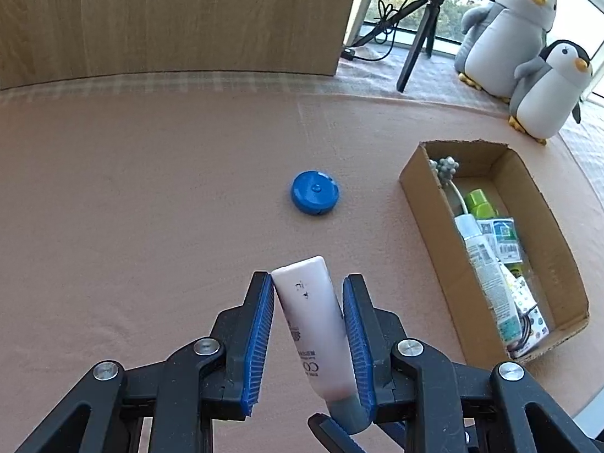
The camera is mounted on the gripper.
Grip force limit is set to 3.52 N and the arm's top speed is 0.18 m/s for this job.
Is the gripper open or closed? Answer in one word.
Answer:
closed
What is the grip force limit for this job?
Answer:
3.52 N
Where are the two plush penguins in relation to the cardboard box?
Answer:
behind the box, near the window
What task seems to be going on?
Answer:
picking up a white tube
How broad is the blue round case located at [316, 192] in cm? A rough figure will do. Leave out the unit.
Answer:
5
